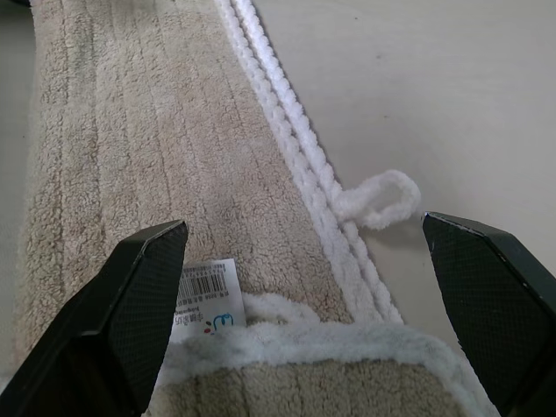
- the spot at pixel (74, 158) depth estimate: 5.6 inches.
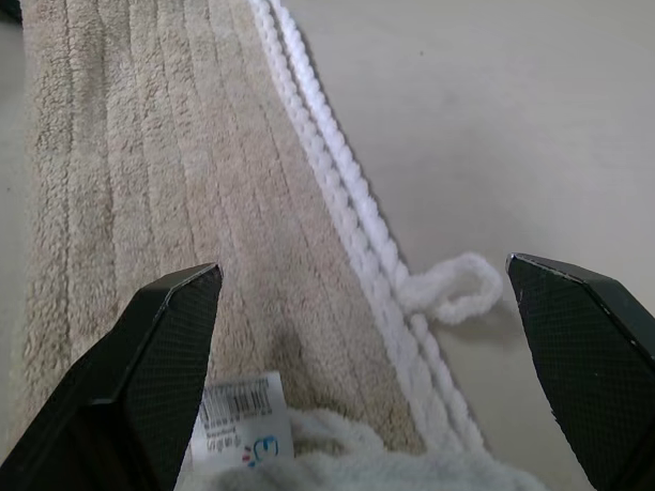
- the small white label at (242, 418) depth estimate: 4.1 inches.
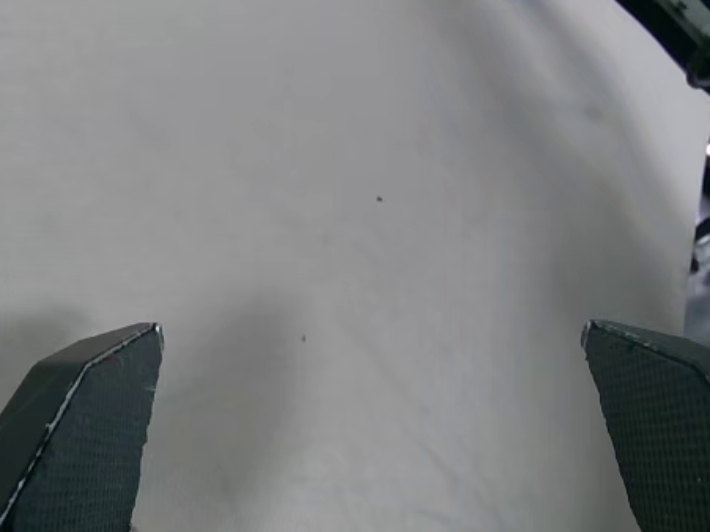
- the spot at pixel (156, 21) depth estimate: 7.4 inches.
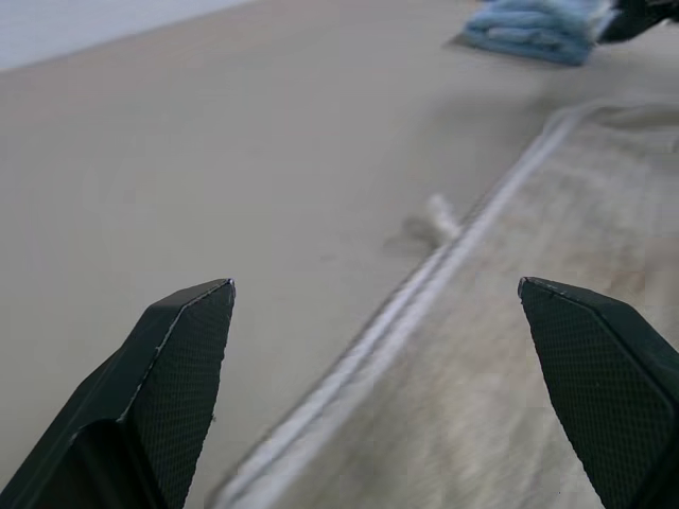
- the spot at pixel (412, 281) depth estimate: 8.7 inches.
